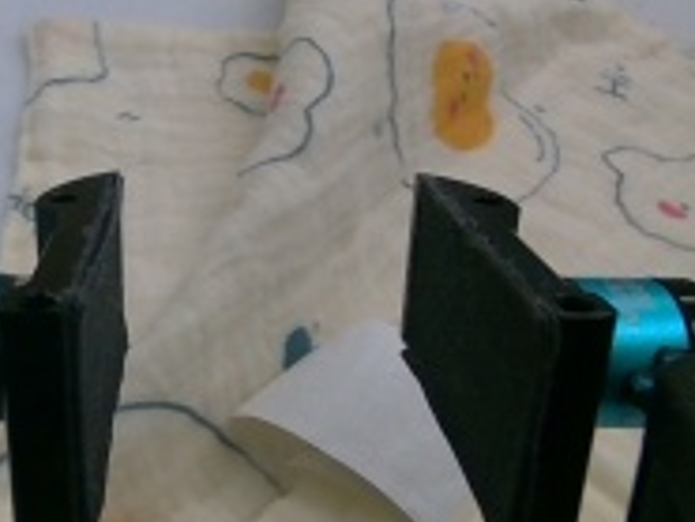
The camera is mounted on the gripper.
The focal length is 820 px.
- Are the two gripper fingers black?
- Yes, they are.
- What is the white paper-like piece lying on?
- The white paper-like piece is lying on the patterned cream cloth.
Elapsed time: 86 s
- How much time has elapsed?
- 86 seconds
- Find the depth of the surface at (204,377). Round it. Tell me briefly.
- I'd say 17cm.
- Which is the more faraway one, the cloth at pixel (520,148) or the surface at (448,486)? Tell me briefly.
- My answer is the cloth at pixel (520,148).
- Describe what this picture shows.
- Two black gripper jaws are held open in front of a cream cloth printed with simple line drawings, with a white paper-like piece between them.
